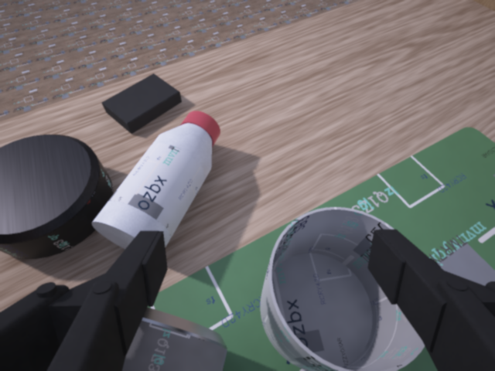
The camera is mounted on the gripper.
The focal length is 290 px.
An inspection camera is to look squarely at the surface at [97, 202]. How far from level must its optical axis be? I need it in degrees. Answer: 0 degrees
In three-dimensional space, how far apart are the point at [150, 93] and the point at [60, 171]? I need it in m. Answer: 0.112 metres
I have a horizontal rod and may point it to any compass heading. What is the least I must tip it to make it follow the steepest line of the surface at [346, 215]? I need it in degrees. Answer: 89 degrees
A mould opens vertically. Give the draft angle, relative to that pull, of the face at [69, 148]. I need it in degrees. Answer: 90 degrees
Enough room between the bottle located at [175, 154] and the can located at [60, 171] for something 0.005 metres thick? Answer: yes
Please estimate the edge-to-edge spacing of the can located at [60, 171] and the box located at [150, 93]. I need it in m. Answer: 0.040 metres
